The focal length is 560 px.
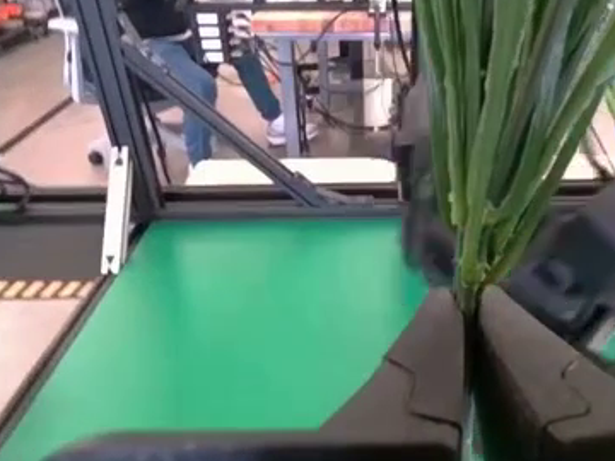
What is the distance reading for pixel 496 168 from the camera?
0.096 meters

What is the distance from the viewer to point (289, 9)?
2034 millimetres

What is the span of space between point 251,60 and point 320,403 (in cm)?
201.2

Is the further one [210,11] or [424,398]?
[210,11]

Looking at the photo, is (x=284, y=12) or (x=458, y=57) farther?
(x=284, y=12)

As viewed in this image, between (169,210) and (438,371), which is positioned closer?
(438,371)

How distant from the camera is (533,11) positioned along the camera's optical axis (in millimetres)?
85

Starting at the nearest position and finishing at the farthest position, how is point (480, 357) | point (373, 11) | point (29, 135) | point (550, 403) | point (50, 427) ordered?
point (550, 403), point (480, 357), point (50, 427), point (373, 11), point (29, 135)

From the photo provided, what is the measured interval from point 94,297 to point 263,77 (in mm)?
1893

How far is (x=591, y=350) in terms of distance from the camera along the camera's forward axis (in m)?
0.260

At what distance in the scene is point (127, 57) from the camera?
67.7cm

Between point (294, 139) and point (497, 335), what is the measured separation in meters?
2.211

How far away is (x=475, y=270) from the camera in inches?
3.98

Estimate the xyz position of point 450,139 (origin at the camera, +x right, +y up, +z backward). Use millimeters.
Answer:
(26, 17, -97)

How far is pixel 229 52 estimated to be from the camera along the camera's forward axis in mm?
2232

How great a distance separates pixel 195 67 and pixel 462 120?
7.524 ft

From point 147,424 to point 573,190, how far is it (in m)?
0.617

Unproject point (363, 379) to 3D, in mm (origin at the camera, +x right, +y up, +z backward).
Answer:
(52, -136, -504)

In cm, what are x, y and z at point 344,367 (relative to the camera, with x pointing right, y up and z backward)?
(3.6, -12.8, -52.0)

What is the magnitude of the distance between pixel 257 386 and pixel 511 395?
1.526ft

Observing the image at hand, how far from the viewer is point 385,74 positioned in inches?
130.45

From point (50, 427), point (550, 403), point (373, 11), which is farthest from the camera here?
point (373, 11)

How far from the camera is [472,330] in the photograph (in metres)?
0.086
